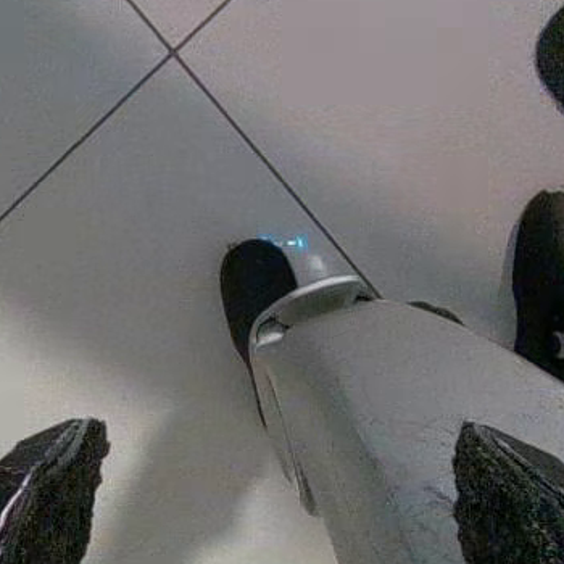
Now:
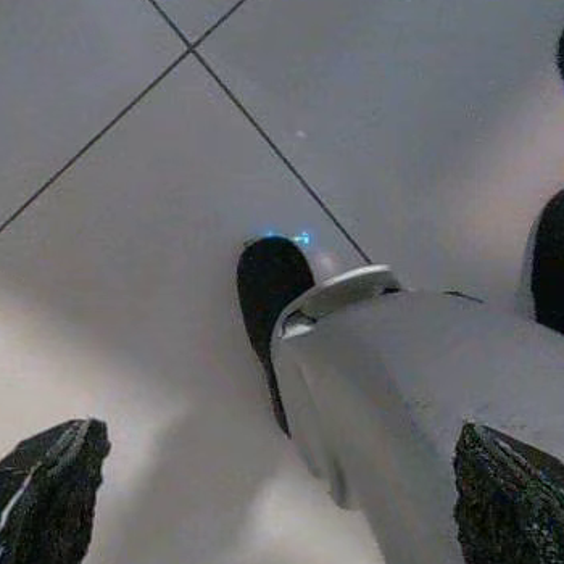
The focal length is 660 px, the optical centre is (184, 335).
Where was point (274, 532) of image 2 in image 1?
[261, 532]
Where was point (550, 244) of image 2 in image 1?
[531, 244]
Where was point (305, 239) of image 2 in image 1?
[293, 242]
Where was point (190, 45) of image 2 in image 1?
[172, 49]
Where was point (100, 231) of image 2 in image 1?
[85, 235]
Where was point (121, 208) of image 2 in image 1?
[106, 212]
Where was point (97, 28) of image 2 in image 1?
[79, 33]
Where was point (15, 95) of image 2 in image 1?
out of view
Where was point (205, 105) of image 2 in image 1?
[188, 109]
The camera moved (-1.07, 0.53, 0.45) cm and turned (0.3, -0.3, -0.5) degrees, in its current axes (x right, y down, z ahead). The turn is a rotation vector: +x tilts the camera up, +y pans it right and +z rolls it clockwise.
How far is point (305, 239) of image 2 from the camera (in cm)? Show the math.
In image 1: (293, 242)
Lens distortion: small
Corrected for the turn = (293, 242) rotated by (-0.3, 0.3, 0.5) degrees = (297, 246)
Disparity in x = 297 - 305 = -8 px, too small to triangulate
Depth by eye ≈ 60.9 cm
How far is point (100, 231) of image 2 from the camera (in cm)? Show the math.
In image 1: (85, 235)
Lens distortion: small
Corrected for the turn = (85, 235) rotated by (-0.3, 0.3, 0.5) degrees = (89, 238)
Disparity in x = 89 - 100 = -11 px
Pixels from centre = 89 - 184 = -95 px
Depth = (focal length · move right - pixels from centre · move ahead) / disparity = (660 · (-1.07) - (-95) · 0.45) / (-11) = (-706.2 - (-42.75)) / (-11) = -663.45 / (-11) = 60.3 cm
